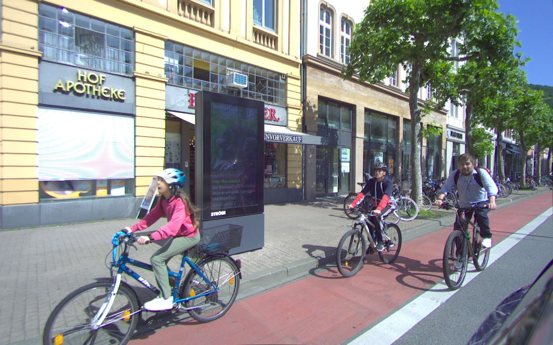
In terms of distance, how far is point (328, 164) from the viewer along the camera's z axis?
44.6 ft

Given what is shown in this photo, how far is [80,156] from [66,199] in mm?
1067

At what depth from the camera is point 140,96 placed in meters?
8.04

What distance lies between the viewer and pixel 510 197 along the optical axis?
48.2ft

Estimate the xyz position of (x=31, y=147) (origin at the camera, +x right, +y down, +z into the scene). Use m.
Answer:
(-5.49, -0.48, 6.49)

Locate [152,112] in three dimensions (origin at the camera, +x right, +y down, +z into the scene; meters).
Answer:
(-3.48, -1.57, 8.26)

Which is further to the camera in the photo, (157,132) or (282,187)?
(282,187)

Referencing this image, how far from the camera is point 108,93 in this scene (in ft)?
24.7

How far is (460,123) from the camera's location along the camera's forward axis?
2592 cm

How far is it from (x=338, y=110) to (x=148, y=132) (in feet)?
30.1

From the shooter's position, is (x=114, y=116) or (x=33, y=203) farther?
(x=114, y=116)

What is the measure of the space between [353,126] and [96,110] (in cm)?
1157

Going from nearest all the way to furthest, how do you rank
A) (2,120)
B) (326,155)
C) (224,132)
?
(224,132)
(2,120)
(326,155)

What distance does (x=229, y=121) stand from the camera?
4691 millimetres

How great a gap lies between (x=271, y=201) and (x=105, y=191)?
220 inches

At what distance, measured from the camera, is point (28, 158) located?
6.45 m

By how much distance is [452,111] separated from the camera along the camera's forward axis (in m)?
24.4

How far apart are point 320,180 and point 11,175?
12.7m

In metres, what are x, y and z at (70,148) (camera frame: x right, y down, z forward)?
(-5.00, -0.50, 7.05)

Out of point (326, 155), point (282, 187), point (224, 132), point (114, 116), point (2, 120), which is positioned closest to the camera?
point (224, 132)

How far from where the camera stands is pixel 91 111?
7303 millimetres

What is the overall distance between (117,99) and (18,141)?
2.31m

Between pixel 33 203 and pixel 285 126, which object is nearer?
pixel 33 203
